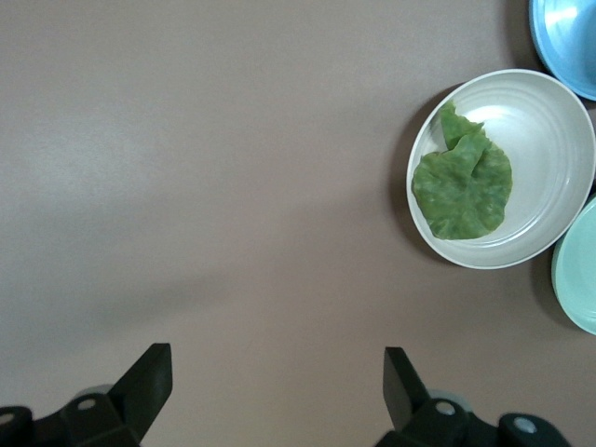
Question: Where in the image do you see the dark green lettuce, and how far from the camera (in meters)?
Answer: (463, 184), 0.364 meters

